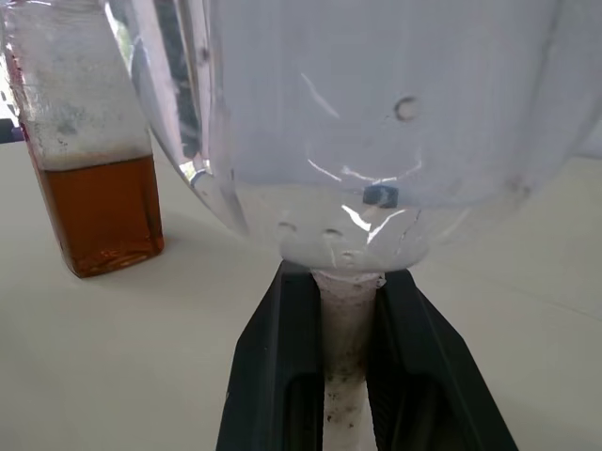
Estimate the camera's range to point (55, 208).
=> 205 millimetres
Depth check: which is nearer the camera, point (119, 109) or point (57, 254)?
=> point (119, 109)
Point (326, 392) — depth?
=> 77 millimetres
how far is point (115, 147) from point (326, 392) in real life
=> 187 millimetres
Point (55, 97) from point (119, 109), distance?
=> 30 millimetres
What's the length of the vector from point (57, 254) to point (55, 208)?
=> 61 millimetres
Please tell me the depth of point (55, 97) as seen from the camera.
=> 183 millimetres
